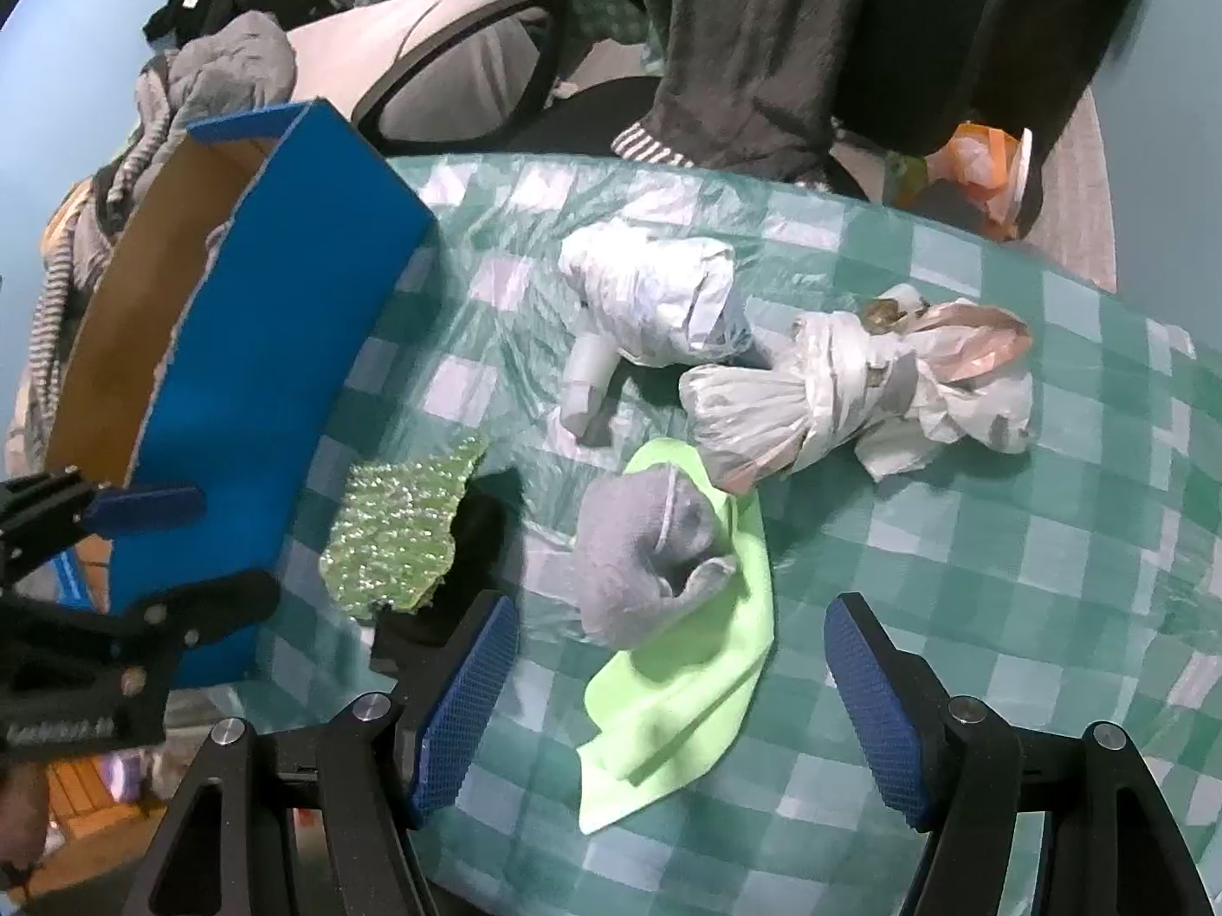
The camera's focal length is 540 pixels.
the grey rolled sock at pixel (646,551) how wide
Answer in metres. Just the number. 0.052
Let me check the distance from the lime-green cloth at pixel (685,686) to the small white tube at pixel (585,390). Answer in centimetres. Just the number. 12.1
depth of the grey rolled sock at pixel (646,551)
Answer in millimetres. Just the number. 158
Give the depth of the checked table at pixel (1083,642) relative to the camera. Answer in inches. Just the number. 6.7
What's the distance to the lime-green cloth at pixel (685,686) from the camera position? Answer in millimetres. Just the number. 190
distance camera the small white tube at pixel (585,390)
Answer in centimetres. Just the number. 20.9
